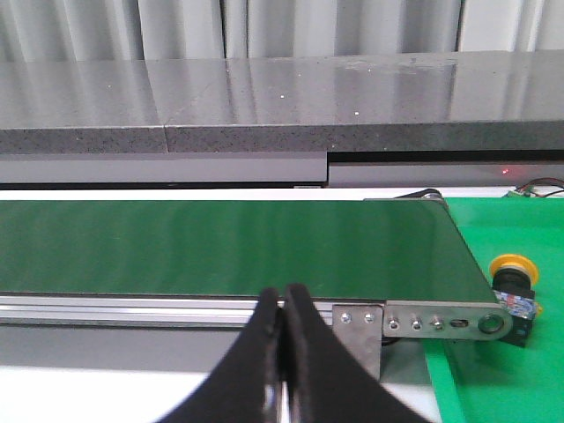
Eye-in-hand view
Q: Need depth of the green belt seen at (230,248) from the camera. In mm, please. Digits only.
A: 358
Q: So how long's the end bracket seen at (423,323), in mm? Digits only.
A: 83
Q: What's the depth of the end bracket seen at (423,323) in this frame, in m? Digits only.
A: 0.288
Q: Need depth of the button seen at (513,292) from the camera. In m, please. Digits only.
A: 0.352
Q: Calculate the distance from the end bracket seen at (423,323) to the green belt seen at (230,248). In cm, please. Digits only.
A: 15.8
